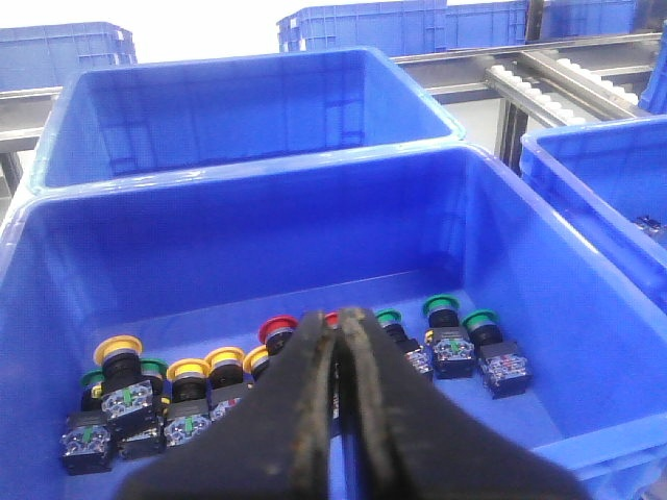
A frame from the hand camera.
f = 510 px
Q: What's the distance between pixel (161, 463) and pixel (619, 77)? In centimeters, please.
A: Somewhere around 149.1 centimeters.
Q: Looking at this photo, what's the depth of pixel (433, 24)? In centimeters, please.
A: It's roughly 152.3 centimeters from the lens.
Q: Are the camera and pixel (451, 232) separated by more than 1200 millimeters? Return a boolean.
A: False
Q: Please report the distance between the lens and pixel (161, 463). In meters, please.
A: Roughly 0.062 meters.
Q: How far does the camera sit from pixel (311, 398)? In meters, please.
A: Roughly 0.082 meters from the viewpoint.
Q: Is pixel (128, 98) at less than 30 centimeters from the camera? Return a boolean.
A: False
